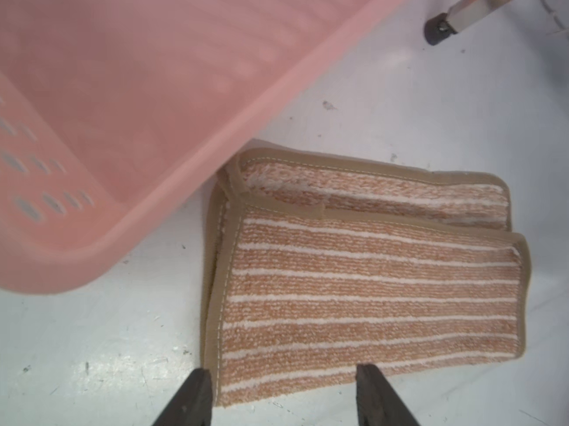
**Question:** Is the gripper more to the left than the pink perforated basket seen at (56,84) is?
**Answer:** Nope.

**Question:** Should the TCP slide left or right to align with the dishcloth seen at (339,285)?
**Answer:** Right.

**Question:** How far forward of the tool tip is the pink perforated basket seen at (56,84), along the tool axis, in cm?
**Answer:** Around 7.5 centimetres.

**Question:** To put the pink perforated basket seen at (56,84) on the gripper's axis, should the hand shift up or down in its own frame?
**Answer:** Up.

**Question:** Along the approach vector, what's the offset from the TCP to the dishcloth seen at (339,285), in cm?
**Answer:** Around 8.8 centimetres.

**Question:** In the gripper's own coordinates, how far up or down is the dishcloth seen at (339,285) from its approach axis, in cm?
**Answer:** Down: 4.1 centimetres.

